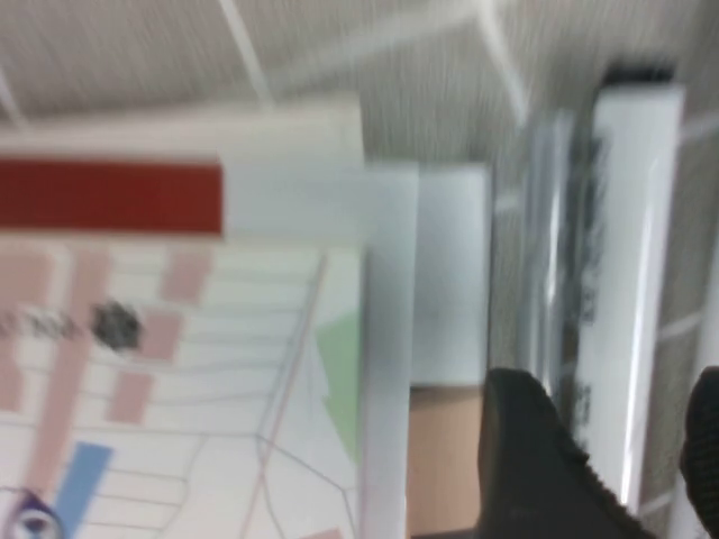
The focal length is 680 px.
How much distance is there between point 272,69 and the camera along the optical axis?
141 mm

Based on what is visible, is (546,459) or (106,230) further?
(106,230)

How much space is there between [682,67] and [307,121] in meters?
0.077

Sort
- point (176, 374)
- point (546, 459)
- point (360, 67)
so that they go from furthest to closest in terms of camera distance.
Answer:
point (360, 67), point (176, 374), point (546, 459)

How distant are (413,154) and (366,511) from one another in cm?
7.2

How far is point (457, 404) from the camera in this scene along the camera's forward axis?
0.154 metres

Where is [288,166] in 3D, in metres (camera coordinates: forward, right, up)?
(0.122, -0.012, 0.020)

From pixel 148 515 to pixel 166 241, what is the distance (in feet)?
0.168

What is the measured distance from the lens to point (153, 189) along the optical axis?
4.83 inches

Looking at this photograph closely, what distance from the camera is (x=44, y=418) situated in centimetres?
12.3

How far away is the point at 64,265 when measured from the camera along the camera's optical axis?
117 millimetres

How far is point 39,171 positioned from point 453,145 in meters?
0.080

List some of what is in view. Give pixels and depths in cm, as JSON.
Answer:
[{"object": "pen", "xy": [551, 225], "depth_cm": 14.8}, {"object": "white marker", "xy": [631, 258], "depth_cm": 14.4}]

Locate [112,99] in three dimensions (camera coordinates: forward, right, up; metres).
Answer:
(0.142, -0.049, 0.037)

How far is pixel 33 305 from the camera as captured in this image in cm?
11.9

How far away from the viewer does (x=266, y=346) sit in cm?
12.0

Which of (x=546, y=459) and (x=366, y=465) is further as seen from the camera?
(x=366, y=465)

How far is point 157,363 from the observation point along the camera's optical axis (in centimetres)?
12.1
